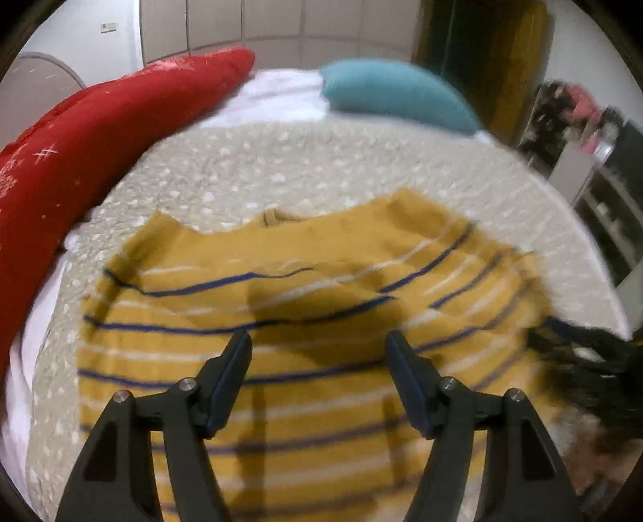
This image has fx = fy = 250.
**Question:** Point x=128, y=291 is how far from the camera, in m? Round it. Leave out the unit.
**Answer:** 0.15

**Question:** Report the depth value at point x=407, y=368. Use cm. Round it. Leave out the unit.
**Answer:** 9

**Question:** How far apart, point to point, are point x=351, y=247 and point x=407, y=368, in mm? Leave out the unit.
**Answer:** 136

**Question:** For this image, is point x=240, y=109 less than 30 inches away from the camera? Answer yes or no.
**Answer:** Yes.

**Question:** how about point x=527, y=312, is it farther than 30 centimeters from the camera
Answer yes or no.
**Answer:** No.

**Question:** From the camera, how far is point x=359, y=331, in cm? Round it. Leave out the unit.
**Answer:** 14

